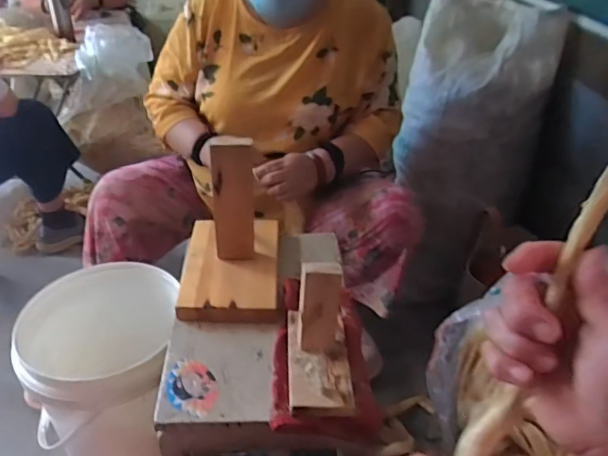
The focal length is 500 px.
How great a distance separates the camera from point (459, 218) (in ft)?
3.563

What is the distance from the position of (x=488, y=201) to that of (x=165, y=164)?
0.667 metres

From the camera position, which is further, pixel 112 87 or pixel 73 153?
pixel 112 87

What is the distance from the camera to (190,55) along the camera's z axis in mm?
987

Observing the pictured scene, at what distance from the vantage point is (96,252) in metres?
0.990

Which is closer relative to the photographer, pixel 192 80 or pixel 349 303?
pixel 349 303

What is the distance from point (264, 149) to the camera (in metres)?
0.989

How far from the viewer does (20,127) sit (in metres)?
1.266

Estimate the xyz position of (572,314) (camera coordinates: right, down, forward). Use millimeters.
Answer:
(147, 48, 295)

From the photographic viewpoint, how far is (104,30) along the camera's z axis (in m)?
1.625

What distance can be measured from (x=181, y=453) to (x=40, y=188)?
106.4 cm

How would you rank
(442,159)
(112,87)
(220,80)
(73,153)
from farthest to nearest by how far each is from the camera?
(112,87), (73,153), (442,159), (220,80)

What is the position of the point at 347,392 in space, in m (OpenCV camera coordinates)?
(0.046, 0.183, 0.568)

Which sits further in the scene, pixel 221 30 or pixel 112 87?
pixel 112 87

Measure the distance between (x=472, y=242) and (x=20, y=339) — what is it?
864 millimetres

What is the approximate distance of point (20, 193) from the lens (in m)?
1.574

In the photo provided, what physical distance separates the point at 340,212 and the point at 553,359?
660 millimetres

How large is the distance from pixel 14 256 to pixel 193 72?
88.4 cm

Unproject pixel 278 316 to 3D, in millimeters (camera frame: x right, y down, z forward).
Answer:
(-36, 118, 676)

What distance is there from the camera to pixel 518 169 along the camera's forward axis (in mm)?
1084

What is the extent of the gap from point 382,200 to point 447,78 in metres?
0.412

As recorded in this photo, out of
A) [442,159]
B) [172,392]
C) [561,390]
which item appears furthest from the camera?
[442,159]

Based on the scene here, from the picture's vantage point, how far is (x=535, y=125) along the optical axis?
3.556 feet
